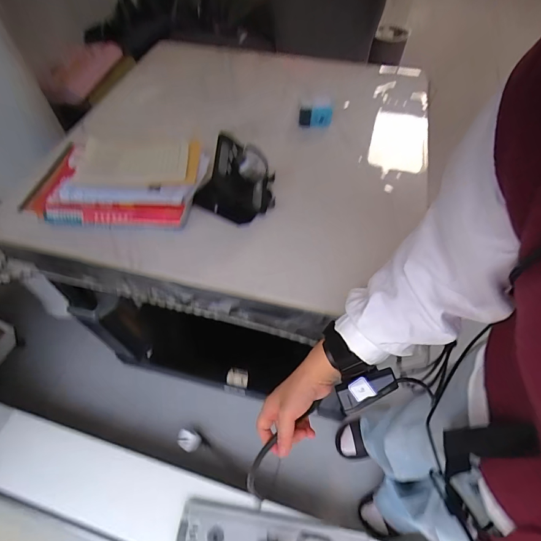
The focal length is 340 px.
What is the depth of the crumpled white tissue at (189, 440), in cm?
101.3
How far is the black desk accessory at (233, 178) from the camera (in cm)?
62.3
